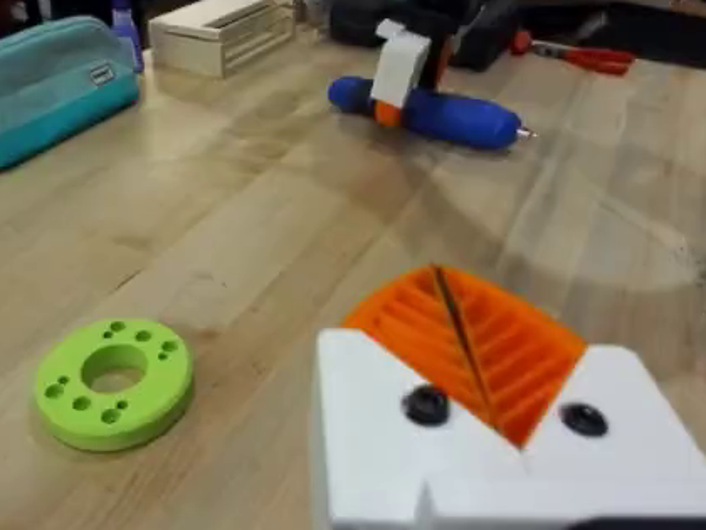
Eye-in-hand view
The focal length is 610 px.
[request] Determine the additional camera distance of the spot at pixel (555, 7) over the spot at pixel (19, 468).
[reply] Around 714 mm
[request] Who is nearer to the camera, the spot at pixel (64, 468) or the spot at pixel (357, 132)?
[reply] The spot at pixel (64, 468)
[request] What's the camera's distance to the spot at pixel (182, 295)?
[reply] Around 429 mm
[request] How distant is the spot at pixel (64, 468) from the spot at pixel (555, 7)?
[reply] Around 1003 mm
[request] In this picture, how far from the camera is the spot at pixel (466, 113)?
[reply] Around 619 mm
